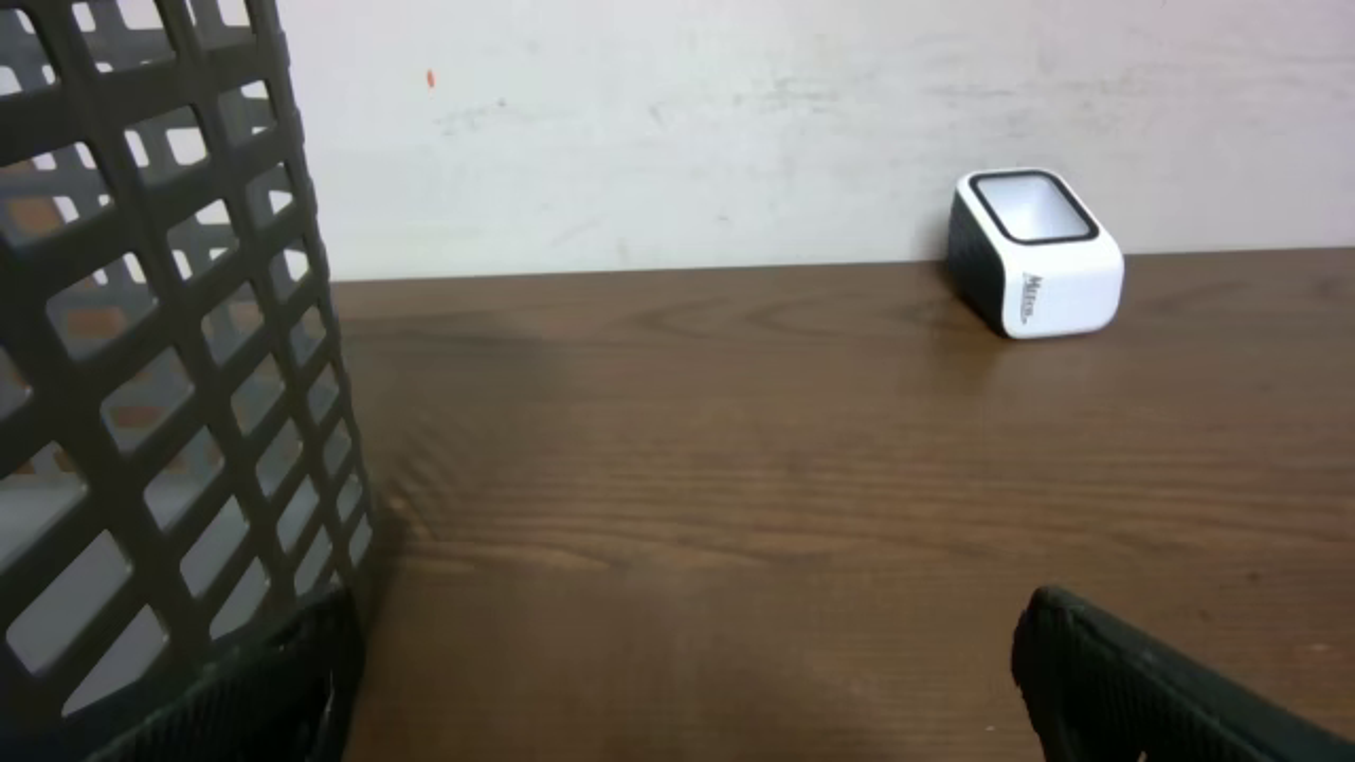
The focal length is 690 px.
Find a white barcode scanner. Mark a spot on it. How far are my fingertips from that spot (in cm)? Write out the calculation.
Where the fingertips would meet: pixel (677, 624), depth ≈ 9.5 cm
White barcode scanner: pixel (1034, 252), depth ≈ 45.3 cm
Ahead = object depth − fingertip depth = 45.3 − 9.5 = 35.8 cm
Right of the fingertips ≈ 23.3 cm
Down from the fingertips ≈ -11.9 cm
Distance = √(ahead² + right² + down²) = √(35.8² + 23.3² + (-11.9)²) = 44.3 cm
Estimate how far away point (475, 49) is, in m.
0.517
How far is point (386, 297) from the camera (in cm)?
57.5
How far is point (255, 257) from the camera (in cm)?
19.1
